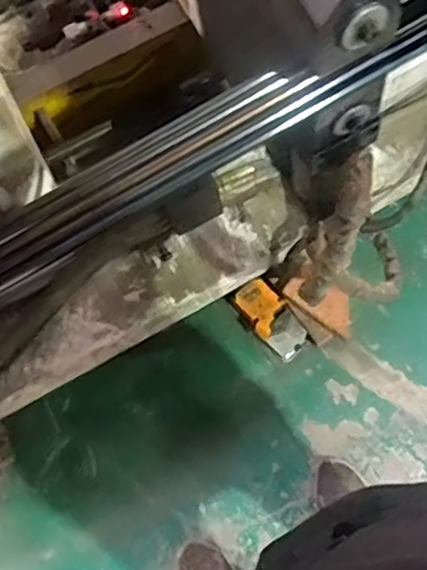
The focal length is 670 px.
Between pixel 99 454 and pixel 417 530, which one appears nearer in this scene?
pixel 417 530

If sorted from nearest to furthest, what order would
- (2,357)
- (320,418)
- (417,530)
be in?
(417,530) < (2,357) < (320,418)

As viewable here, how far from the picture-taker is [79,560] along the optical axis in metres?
1.432

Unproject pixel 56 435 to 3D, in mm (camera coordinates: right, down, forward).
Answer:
(-345, 330, 1510)

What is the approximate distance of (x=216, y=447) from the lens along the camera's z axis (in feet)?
4.944

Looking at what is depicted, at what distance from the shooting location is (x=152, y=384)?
5.083 ft

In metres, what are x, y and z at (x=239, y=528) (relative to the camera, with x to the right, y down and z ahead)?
(0.056, 0.508, 1.431)

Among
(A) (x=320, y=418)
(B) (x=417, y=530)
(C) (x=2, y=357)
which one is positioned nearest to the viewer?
(B) (x=417, y=530)

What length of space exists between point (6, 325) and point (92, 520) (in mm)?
478

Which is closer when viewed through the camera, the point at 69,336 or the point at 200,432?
the point at 69,336

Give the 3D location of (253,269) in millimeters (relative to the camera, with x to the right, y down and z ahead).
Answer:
(89, -34, 1462)

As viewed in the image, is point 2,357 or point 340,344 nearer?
point 2,357

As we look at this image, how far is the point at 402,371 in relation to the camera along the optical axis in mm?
1531

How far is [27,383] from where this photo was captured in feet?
4.512

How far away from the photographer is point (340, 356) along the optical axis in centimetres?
153.7

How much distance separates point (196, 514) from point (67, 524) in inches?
10.61

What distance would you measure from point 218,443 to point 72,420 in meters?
0.328

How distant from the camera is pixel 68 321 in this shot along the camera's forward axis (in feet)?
4.435

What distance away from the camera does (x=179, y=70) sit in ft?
3.759

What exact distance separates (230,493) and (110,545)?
272 mm

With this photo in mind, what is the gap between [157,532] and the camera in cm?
146.4

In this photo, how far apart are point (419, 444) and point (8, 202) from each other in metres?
1.006

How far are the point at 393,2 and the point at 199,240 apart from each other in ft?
3.101
